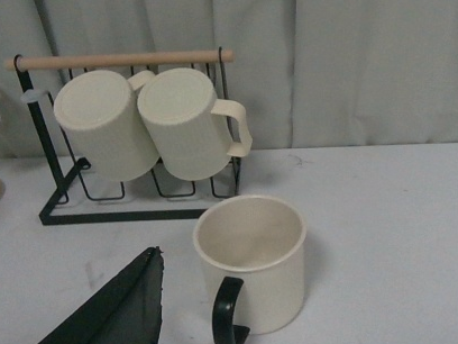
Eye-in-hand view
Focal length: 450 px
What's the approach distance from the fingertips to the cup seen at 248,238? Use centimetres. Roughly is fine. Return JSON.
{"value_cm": 25}
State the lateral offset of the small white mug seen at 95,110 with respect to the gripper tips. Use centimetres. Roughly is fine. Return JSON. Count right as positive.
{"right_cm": -19}
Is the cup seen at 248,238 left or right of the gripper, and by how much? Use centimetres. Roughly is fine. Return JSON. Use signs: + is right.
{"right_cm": -5}
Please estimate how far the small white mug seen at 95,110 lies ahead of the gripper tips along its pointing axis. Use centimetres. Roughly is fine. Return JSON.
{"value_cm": 30}
